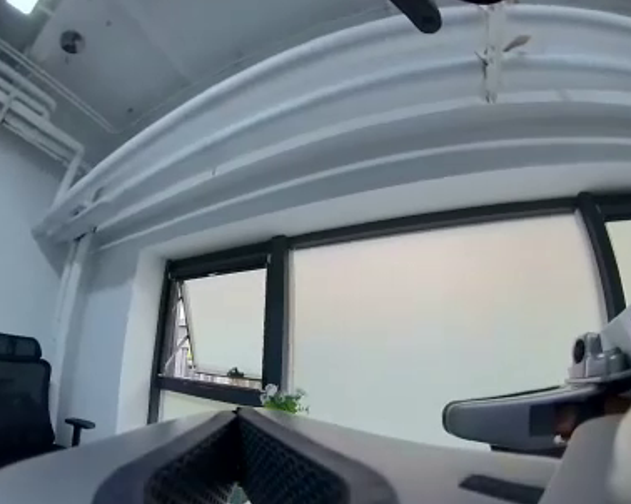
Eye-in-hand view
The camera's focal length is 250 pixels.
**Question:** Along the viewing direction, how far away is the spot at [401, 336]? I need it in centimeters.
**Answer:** 119.2 centimeters

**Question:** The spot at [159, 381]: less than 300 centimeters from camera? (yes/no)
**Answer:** Yes

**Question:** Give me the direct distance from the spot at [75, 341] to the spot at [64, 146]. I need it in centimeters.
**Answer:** 174.1 centimeters

